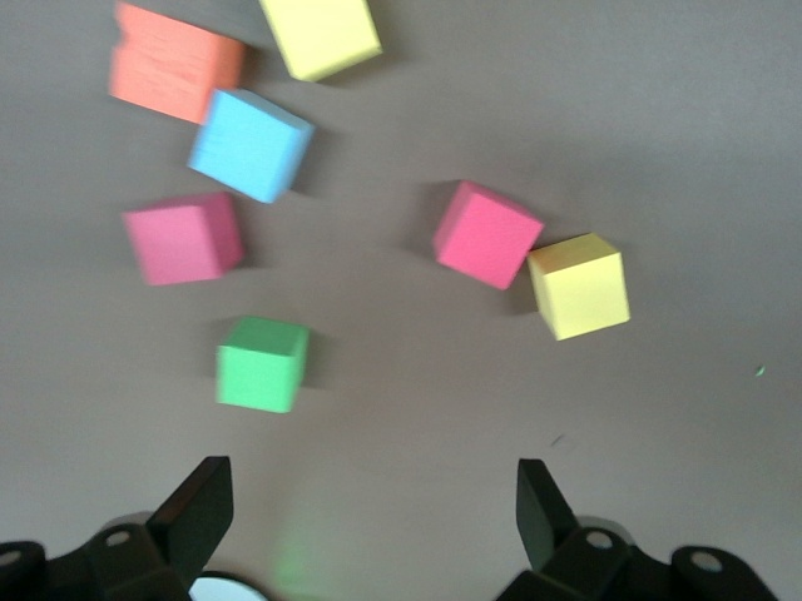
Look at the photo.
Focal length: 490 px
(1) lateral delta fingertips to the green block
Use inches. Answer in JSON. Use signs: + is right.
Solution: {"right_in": -4.5}
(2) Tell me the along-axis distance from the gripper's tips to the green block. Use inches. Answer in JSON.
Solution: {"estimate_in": 10.1}
